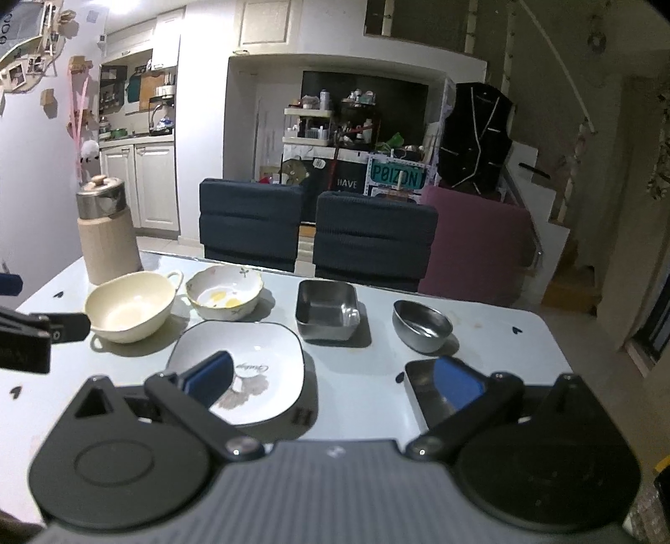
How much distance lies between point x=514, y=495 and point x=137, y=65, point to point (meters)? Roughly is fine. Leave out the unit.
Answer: 3.5
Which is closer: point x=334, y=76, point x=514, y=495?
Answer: point x=514, y=495
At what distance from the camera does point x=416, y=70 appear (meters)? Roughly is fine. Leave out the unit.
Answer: 1.6
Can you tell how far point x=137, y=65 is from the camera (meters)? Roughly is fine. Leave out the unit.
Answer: 2.0
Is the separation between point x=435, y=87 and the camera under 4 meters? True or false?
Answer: true
